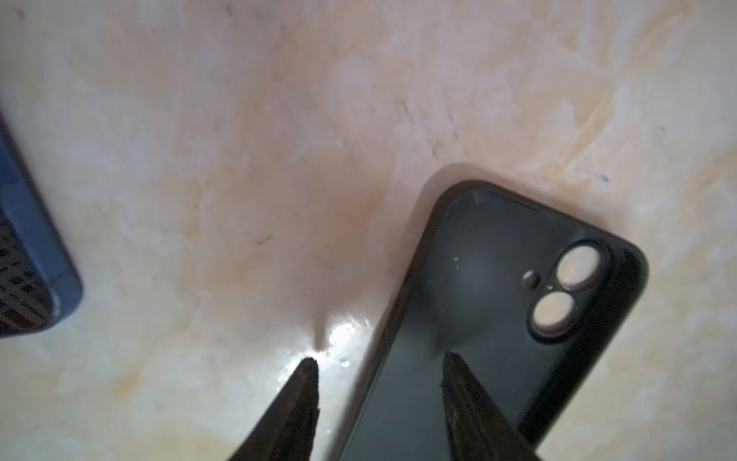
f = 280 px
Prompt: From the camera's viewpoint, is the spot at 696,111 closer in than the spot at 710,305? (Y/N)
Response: Y

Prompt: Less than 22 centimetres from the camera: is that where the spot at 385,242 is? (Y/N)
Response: Y

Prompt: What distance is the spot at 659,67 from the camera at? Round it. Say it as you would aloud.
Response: eight centimetres

